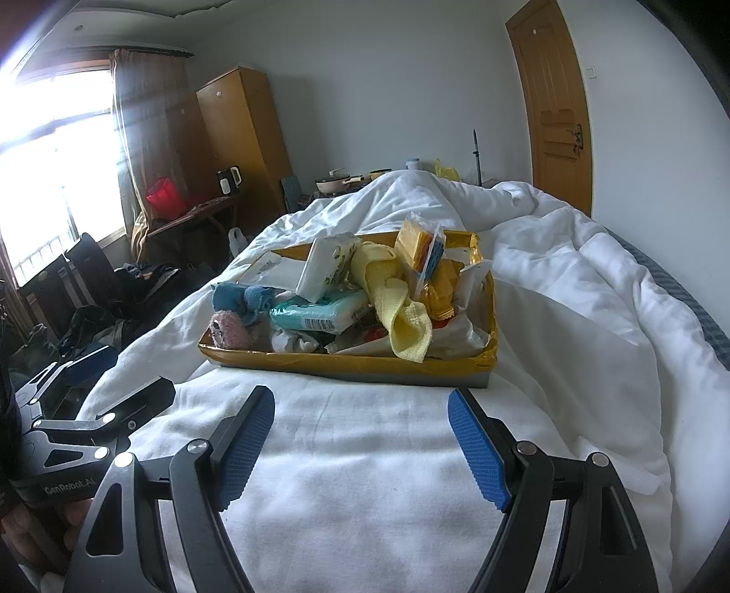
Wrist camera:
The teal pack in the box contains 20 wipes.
what is distance of the white patterned tissue pack @ (326,265) to the camera
In centimetres, please. Digits only.
22.1

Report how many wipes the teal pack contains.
The teal pack contains 20 wipes.

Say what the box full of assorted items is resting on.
On the white bedding

I'm wondering how far the white patterned tissue pack @ (326,265) is from the shallow yellow cardboard tray @ (347,363). In centimetres, please. Digits only.
7.9

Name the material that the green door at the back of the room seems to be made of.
The door is brown rather than green, and it looks like wood.

How far back from the teal tissue pack @ (320,313) is the blue cloth @ (244,297) along the optical axis? In centimetres, please. Digits only.
4.9

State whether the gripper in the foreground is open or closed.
It is open.

